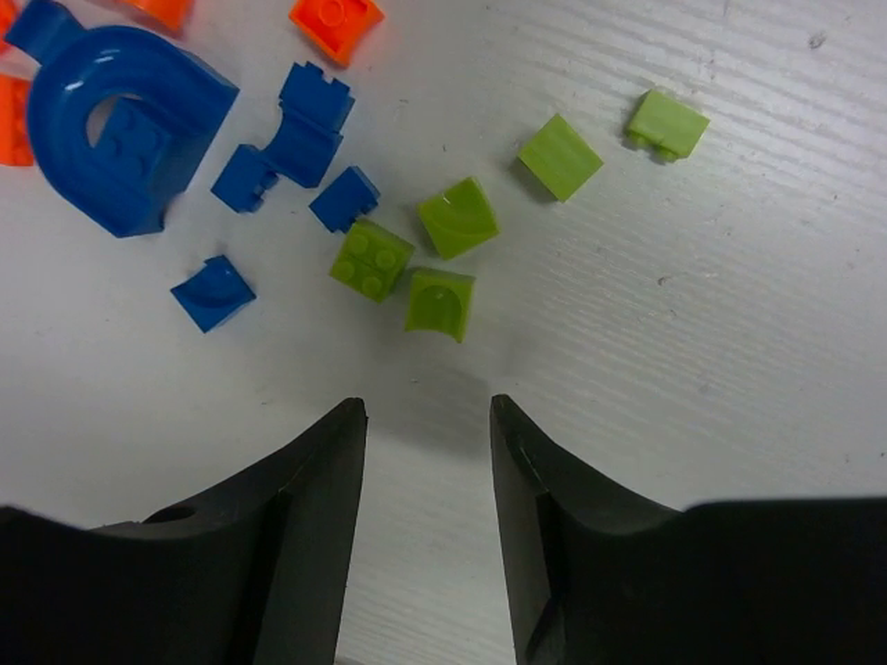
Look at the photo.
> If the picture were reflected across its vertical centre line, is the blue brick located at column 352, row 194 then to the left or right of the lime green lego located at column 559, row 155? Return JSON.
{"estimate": "right"}
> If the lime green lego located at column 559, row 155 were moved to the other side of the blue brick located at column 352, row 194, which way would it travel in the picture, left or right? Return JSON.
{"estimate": "left"}
